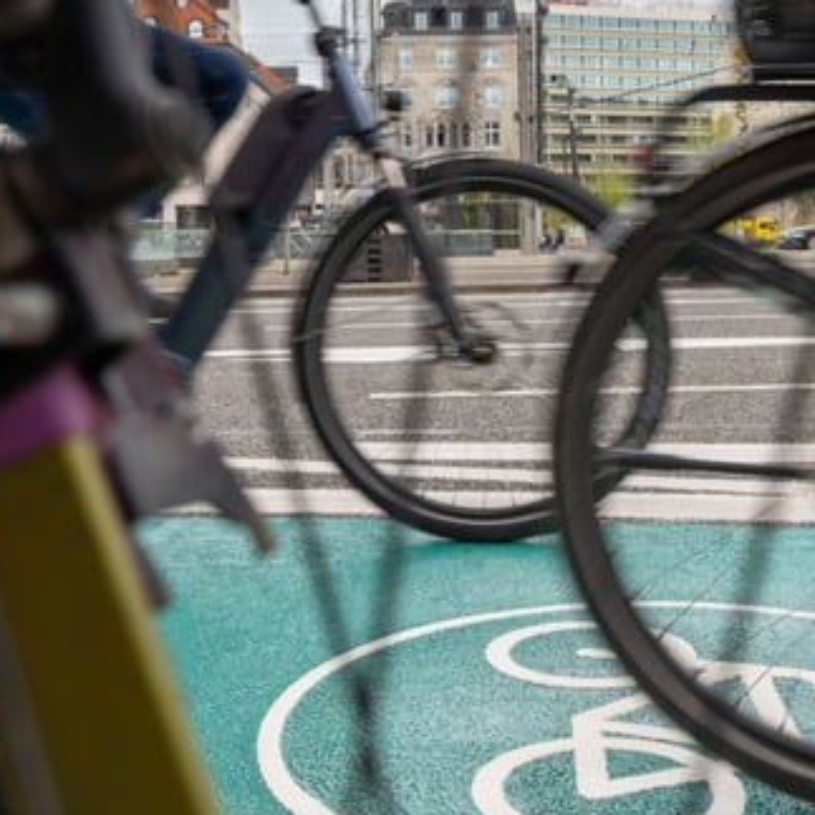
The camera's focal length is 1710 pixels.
From the camera, how far is the bicycle frame tube at <256, 208>?
1: 2.7 m
2: 4.4 m
1
How far from the camera would you say pixel <672, 160> is?
1: 3.2 m
2: 10.8 m
3: 1.8 m
4: 5.9 m
3
Given pixel <276, 200> and pixel <56, 46>, return the one closer to the camera.
1: pixel <56, 46>
2: pixel <276, 200>
1
need distance the bicycle frame tube at <256, 208> to pixel <104, 616>
1: 1.3 m
2: 0.9 m
3: 2.8 m
4: 1.9 m
4
How far away from the viewer does pixel <104, 616> sit?
1: 0.8 m
2: 1.4 m
1
Between pixel <672, 160> and pixel <276, 200>, what's the distance?
1: 1.1 m
2: 0.6 m
1
